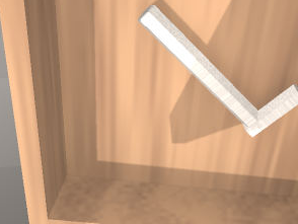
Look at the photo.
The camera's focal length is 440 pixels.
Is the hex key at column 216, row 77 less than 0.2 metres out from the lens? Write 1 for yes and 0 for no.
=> 1
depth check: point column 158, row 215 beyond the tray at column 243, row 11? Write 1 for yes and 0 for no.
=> 1
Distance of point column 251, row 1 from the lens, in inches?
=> 4.7 inches.
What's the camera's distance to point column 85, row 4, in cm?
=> 12.7 centimetres.
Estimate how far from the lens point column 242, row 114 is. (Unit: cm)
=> 13.2 centimetres.
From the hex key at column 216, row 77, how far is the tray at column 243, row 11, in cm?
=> 2.0 centimetres.
